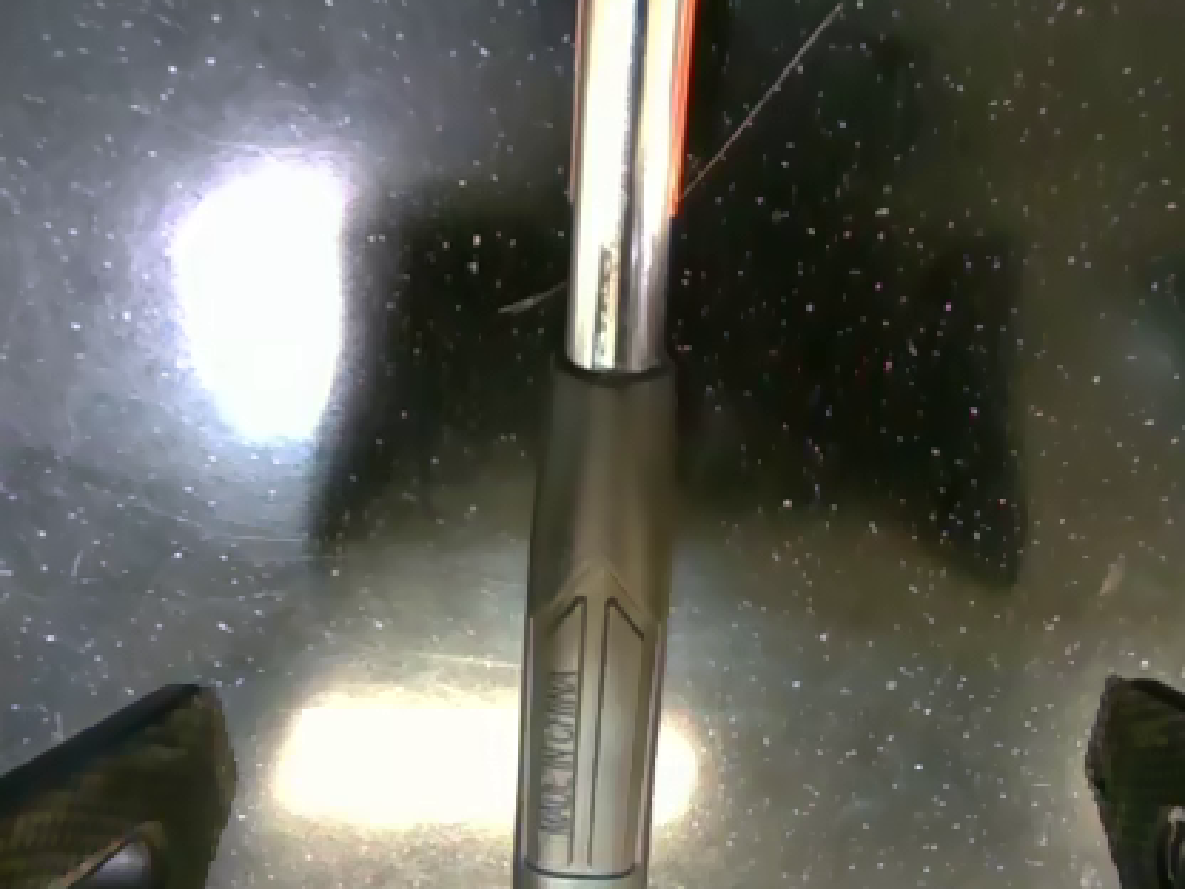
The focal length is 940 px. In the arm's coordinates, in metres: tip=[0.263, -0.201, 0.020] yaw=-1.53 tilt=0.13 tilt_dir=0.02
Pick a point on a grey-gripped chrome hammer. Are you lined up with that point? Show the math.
Grey-gripped chrome hammer: pixel (602, 605)
Spot straight below the gripper: (664, 669)
Error right in the image ≈ -0.007 m
Error up in the image ≈ 0.009 m
Image right, in the arm's axes = (cos(yaw), sin(yaw)) = (cos(-1.53), sin(-1.53)) = (0.041, -0.999)
Image up, in the arm's axes = (-sin(yaw), cos(yaw)) = (0.999, 0.041)
Move = error right × image right + error up × image up = -0.007 × (0.041, -0.999) + 0.009 × (0.999, 0.041) = (0.009, 0.007) m
Target = tip + move = (0.263, -0.201) + (0.009, 0.007) = (0.272, -0.194) m
Length of the move = √(0.009² + 0.007²) = 0.011 m
Lined up (within 0.02 m)? 0.011 < 0.02, so yes
